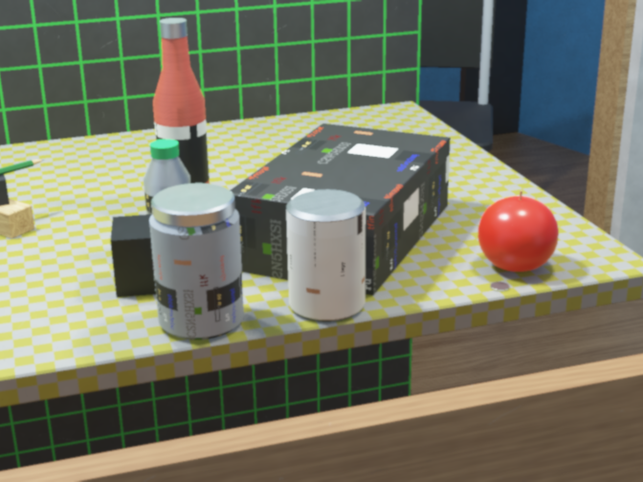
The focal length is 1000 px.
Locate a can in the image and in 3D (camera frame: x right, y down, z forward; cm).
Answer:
(326,254), at (0.5, 1.3, 92.3)

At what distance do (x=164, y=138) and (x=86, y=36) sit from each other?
0.369 meters

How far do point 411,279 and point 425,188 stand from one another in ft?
0.424

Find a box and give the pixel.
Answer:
(359, 167)

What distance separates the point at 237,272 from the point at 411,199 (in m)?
0.244

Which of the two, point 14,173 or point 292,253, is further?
point 14,173

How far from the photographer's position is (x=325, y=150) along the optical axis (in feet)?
3.762

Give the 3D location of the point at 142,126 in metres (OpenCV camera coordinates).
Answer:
(-0.273, -0.174, 1.517)

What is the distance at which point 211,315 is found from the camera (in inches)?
35.94

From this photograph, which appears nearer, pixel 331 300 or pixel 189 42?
pixel 331 300

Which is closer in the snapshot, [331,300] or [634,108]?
[331,300]

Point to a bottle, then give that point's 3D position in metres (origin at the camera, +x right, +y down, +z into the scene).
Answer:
[181,102], at (-0.160, -0.158, 1.138)

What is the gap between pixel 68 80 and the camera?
1.457 m

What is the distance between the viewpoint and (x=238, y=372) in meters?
1.739

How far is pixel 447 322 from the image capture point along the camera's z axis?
0.991 metres

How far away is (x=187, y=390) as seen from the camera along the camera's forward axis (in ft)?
5.647

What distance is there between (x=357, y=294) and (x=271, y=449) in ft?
1.444

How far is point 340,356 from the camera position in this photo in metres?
1.790

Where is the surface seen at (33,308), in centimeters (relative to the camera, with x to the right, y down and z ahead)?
(-28.6, 6.7, 98.8)

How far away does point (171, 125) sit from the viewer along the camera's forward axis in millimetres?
1147
